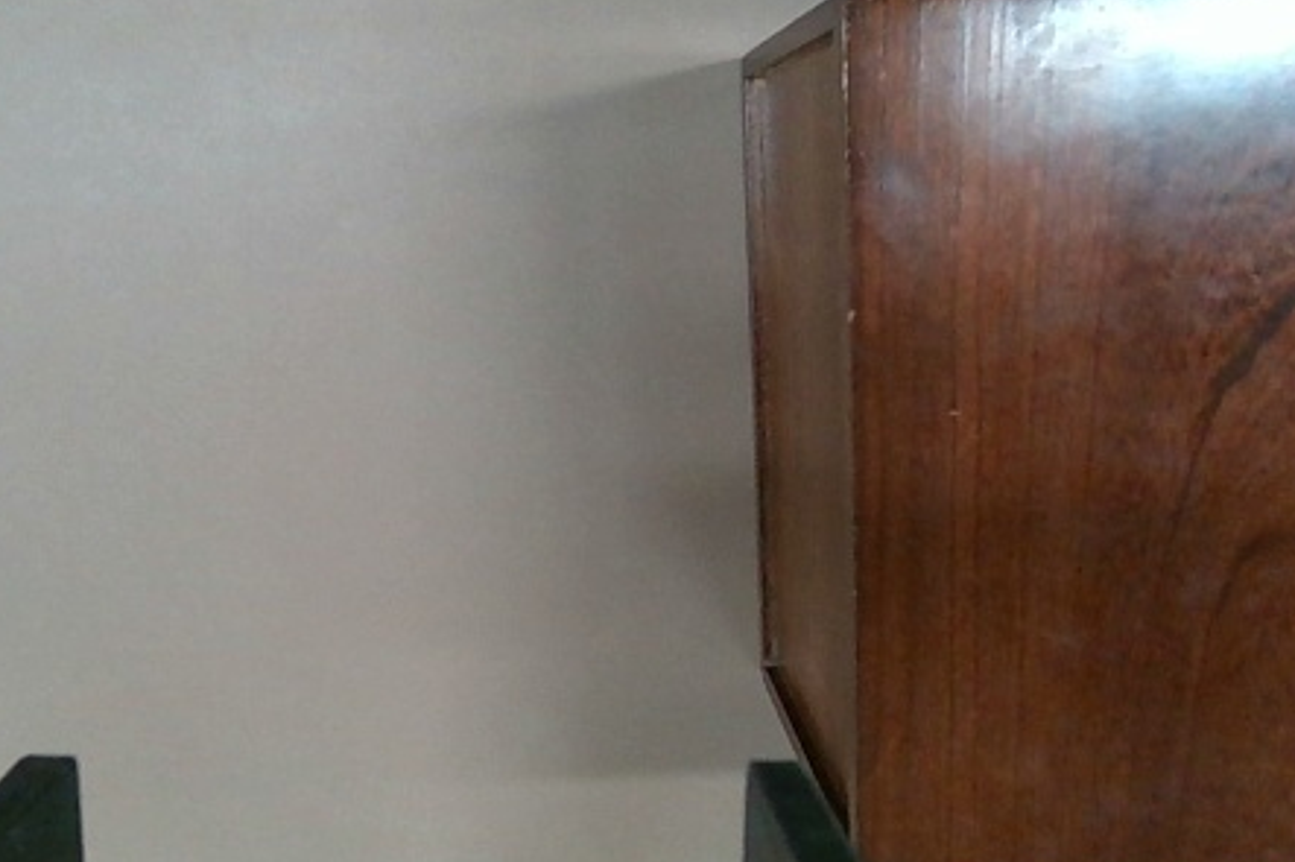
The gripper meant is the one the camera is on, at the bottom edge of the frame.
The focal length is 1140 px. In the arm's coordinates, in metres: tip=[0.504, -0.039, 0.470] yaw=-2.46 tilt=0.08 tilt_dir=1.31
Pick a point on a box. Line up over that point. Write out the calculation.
Box: pixel (1118, 413)
Spot straight below the gripper: (521, 388)
Gap right in the image ≈ 0.223 m
Gap up in the image ≈ 0.018 m, after correcting for the viewing angle (in raw pixels, the point is below the landing spot)
Image right, in the arm's axes = (cos(yaw), sin(yaw)) = (cos(-2.46), sin(-2.46)) = (-0.777, -0.630)
Image up, in the arm's axes = (-sin(yaw), cos(yaw)) = (0.630, -0.777)
Move = gap right · image right + gap up · image up = 0.223 · (-0.777, -0.630) + 0.018 · (0.630, -0.777) = (-0.162, -0.154) m
New position = tip + move = (0.504, -0.039) + (-0.162, -0.154) = (0.342, -0.193) m
Length of the move = √((-0.162)² + (-0.154)²) = 0.224 m
Lined up before the move (within 0.02 m)? 0.224 ≥ 0.02, so no
